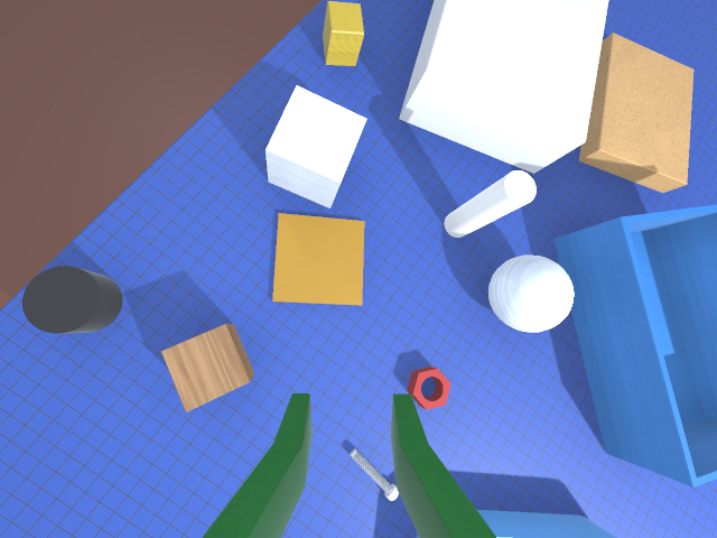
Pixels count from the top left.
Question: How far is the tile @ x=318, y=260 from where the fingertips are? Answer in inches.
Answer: 6 inches.

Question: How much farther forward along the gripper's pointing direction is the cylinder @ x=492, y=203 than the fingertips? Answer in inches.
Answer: 5 inches.

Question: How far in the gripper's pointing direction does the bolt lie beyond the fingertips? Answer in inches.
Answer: 3 inches.

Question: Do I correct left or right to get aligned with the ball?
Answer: Right.

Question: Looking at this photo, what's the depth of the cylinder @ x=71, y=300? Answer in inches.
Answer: 8 inches.

